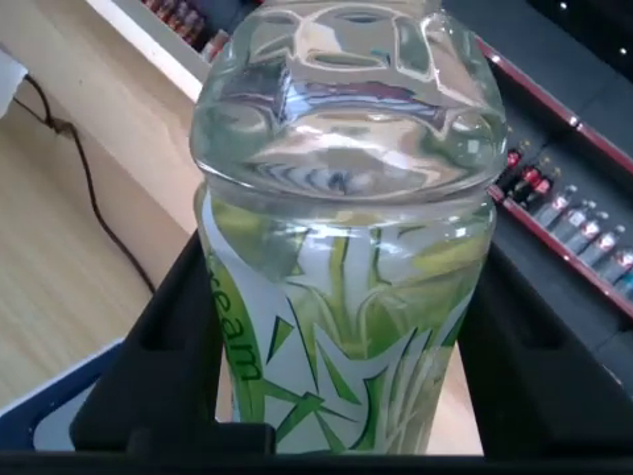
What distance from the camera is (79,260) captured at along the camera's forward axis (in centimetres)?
36.0

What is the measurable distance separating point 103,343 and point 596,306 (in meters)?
1.935

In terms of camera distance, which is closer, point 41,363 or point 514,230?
point 41,363

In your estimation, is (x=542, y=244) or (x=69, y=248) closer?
(x=69, y=248)

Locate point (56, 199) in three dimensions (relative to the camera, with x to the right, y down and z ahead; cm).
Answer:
(-24.7, -3.5, 40.2)

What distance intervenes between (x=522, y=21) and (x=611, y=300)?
3.896 ft

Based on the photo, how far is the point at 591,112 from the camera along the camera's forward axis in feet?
5.767

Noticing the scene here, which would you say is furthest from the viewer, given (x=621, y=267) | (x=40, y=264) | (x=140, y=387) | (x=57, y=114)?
(x=621, y=267)

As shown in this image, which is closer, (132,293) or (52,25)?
(132,293)

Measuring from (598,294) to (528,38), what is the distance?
1081mm

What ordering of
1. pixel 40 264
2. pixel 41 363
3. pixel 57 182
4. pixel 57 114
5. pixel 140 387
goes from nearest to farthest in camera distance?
pixel 140 387 → pixel 41 363 → pixel 40 264 → pixel 57 182 → pixel 57 114

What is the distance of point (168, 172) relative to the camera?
0.527 meters

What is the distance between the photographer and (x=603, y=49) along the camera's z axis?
5.657 ft

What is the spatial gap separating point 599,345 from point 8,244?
204.5 centimetres

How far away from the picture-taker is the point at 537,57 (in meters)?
1.805

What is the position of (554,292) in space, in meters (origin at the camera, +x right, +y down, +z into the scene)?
(0.973, 0.226, 1.798)

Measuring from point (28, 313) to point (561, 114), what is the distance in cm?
185.7

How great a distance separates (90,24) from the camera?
53.5cm

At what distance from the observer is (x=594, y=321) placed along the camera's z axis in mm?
1765

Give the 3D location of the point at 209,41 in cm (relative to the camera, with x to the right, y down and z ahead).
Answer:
(-49.3, -89.3, 196.3)

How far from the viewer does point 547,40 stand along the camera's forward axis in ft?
5.881

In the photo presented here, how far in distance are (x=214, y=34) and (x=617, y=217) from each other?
1869 millimetres

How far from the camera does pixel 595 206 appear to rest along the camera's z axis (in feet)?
5.732
